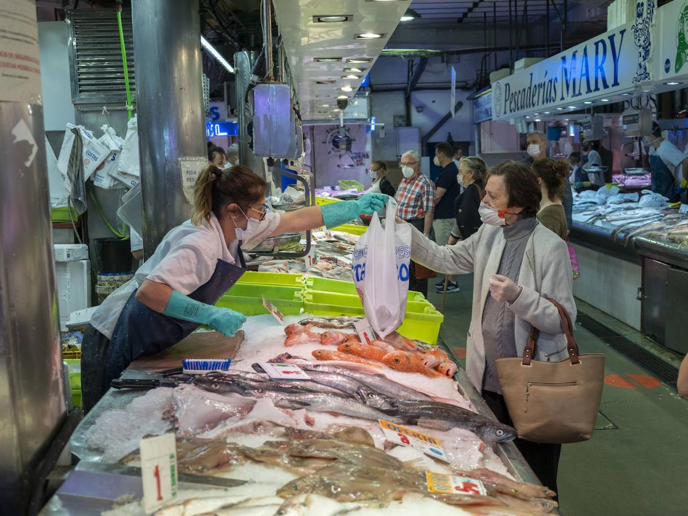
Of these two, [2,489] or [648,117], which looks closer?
[2,489]

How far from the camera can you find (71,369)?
14.4 ft

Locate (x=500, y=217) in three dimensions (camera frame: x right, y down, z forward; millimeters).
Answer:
(758, -196, 3491)

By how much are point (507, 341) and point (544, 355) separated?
183 mm

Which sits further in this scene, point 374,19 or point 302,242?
point 302,242

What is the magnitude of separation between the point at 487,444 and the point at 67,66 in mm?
6256

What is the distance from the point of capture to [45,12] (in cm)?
1139

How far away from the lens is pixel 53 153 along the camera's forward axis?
23.5 ft

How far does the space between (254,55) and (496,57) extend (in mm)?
12440

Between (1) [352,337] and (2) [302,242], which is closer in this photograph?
(1) [352,337]

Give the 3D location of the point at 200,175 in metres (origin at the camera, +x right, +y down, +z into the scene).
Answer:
(-0.68, -0.39, 3.39)

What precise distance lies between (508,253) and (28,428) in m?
2.39

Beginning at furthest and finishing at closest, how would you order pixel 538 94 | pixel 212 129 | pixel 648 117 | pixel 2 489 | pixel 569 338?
pixel 212 129, pixel 538 94, pixel 648 117, pixel 569 338, pixel 2 489

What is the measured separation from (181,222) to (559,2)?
1432cm

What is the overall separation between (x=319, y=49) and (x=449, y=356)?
2.27 meters

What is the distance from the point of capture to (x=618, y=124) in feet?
53.9

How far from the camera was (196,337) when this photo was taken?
3706mm

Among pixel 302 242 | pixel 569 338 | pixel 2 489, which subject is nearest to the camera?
pixel 2 489

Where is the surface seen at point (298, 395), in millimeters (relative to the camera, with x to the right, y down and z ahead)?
(-168, 509, 2647)

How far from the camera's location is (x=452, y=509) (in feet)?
6.00

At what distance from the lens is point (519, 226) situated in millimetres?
3494

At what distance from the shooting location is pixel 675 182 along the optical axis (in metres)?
12.3

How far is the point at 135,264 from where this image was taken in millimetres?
7469
